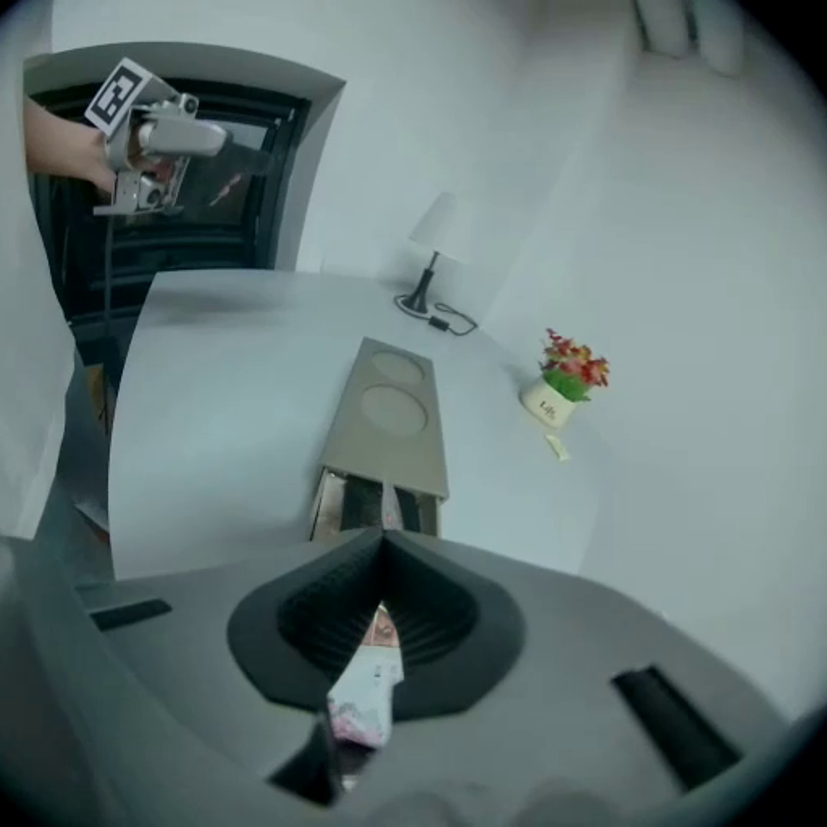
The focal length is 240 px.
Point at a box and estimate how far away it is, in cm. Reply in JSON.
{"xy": [393, 412], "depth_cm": 26.2}
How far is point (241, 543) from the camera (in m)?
0.181
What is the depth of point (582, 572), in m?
0.245
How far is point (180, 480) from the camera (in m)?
0.198
